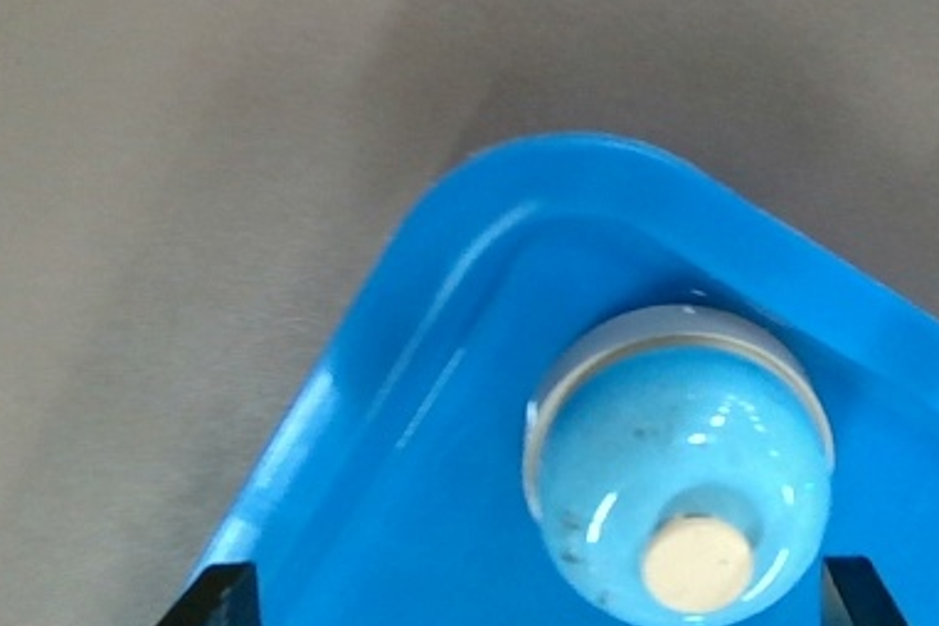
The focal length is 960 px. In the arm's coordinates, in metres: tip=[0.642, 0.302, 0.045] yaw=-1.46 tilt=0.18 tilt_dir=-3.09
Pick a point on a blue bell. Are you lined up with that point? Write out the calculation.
Blue bell: at (683, 462)
Going straight down, the gripper lands at: (544, 522)
Error right in the picture ~ 0.025 m
Error up in the picture ~ 0.015 m
Picture right, in the arm's axes = (cos(yaw), sin(yaw)) = (cos(-1.46), sin(-1.46)) = (0.111, -0.994)
Picture up, in the arm's axes = (-sin(yaw), cos(yaw)) = (0.994, 0.111)
Move = error right * picture right + error up * picture up = 0.025 * (0.111, -0.994) + 0.015 * (0.994, 0.111) = (0.018, -0.023) m
Target = tip + move = (0.642, 0.302) + (0.018, -0.023) = (0.660, 0.279) m
Length of the move = sqrt(0.018**2 + (-0.023)**2) = 0.029 m
Lined up (within 0.02 m)? 0.029 >= 0.02, so no
